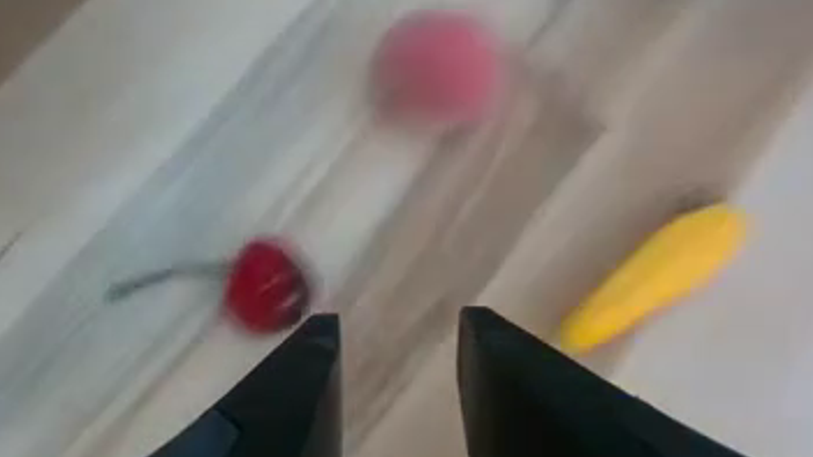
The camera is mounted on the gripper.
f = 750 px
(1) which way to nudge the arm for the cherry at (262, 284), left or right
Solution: Left.
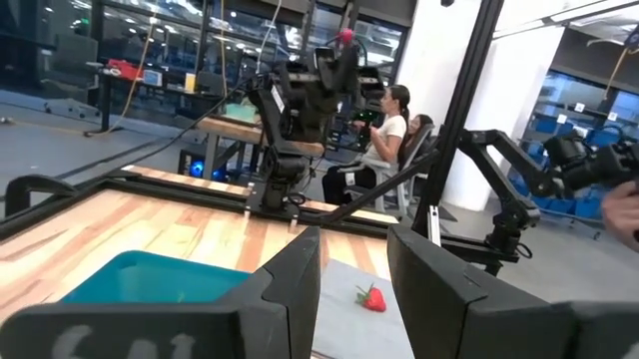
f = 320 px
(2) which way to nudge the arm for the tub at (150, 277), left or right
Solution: Left.
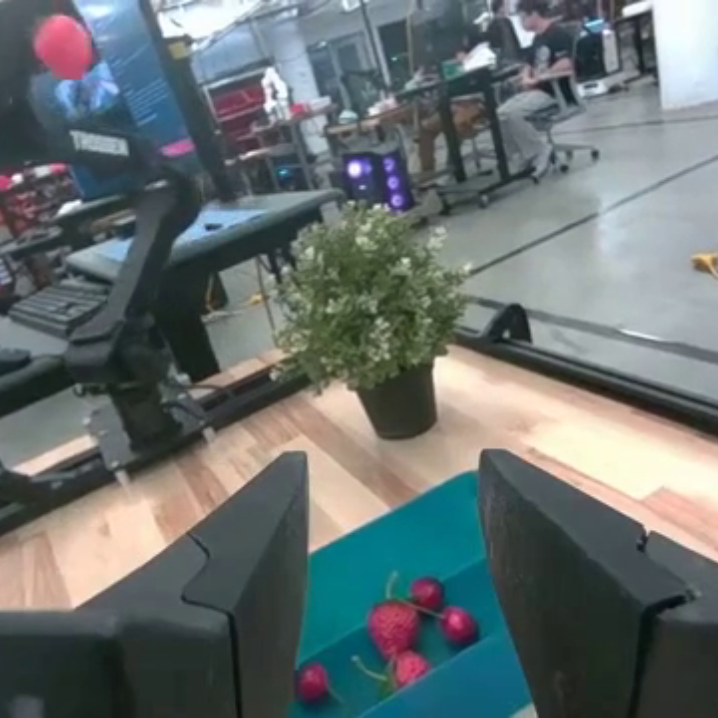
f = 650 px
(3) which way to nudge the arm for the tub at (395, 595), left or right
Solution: Right.
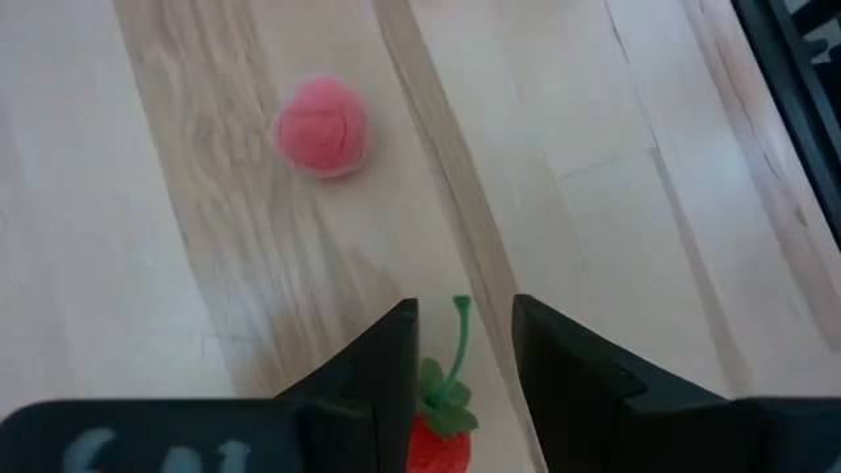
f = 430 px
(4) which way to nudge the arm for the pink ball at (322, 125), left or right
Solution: Left.
